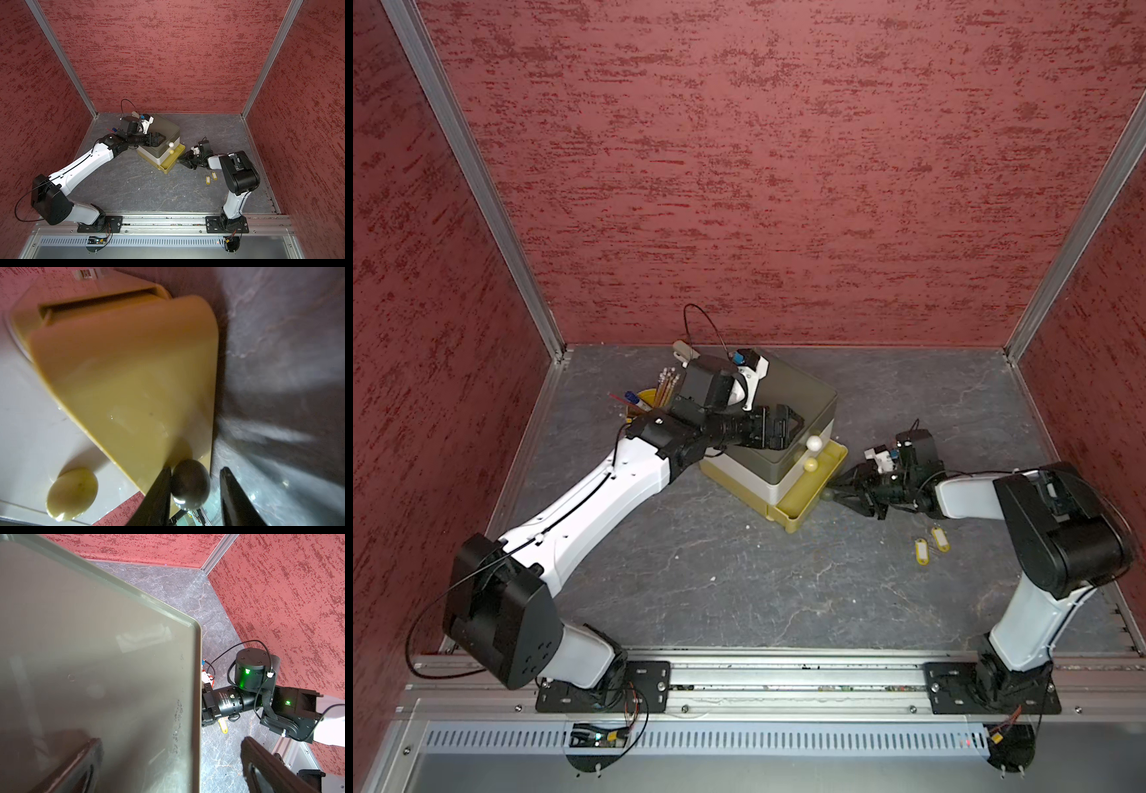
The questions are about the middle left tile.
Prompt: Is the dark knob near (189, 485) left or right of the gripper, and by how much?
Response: 0.3 centimetres left

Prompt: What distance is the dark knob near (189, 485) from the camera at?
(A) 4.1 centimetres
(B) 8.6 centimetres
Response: (B) 8.6 centimetres

